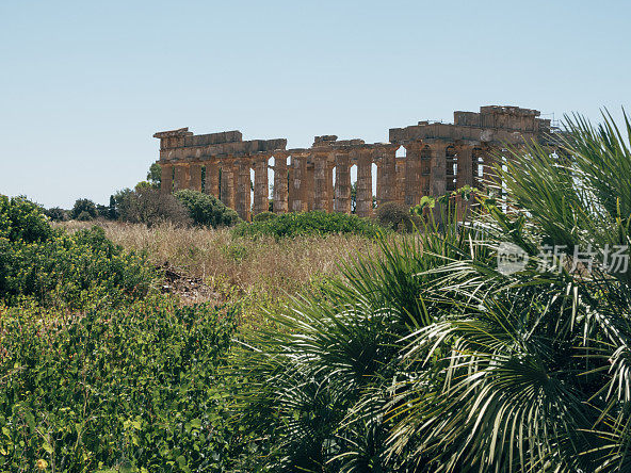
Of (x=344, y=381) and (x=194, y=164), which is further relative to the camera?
(x=194, y=164)

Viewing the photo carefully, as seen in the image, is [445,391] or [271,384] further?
[271,384]

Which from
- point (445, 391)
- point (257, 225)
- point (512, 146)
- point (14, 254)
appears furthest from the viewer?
point (257, 225)

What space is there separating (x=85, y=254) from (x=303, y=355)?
805 centimetres

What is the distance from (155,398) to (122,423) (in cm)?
35

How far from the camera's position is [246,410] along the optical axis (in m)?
4.54

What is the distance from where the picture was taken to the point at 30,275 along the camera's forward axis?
34.5ft

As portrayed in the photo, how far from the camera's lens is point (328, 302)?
15.0 ft

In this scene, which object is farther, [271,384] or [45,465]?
[271,384]

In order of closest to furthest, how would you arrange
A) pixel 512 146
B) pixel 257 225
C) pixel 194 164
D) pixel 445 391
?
pixel 445 391, pixel 512 146, pixel 257 225, pixel 194 164

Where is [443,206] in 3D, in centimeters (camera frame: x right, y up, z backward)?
(78, 18, -456)

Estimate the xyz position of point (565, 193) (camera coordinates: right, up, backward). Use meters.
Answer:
(1.16, 0.20, -3.51)

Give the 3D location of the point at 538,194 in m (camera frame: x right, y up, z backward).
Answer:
(1.04, 0.20, -3.52)

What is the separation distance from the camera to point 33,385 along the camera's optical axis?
225 inches

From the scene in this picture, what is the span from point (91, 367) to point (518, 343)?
388 cm

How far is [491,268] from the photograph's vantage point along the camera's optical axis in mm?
3503

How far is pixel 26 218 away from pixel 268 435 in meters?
9.06

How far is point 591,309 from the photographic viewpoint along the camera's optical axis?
3285 millimetres

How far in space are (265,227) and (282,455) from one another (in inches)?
619

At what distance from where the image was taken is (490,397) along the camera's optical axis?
3131mm

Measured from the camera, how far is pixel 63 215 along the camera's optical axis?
160 ft

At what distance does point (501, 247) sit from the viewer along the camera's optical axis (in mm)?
3563

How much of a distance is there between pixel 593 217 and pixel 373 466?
5.25ft
